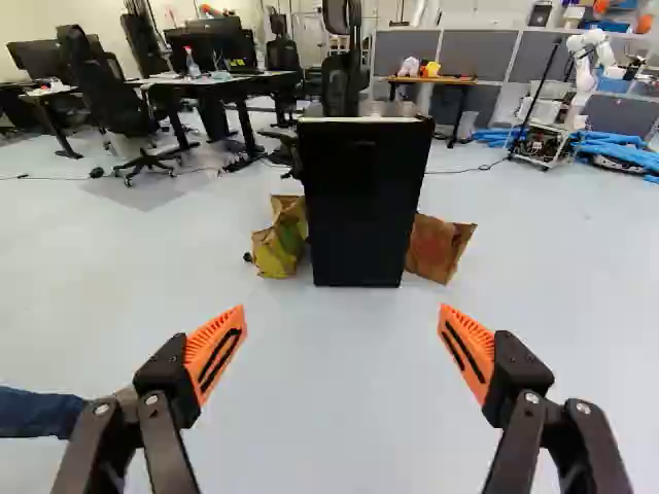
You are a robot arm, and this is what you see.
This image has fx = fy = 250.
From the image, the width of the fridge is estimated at 0.45 m.
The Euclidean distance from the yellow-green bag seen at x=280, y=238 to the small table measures 2.71 m.
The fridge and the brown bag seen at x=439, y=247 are 0.54 m apart.
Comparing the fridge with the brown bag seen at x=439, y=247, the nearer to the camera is the fridge.
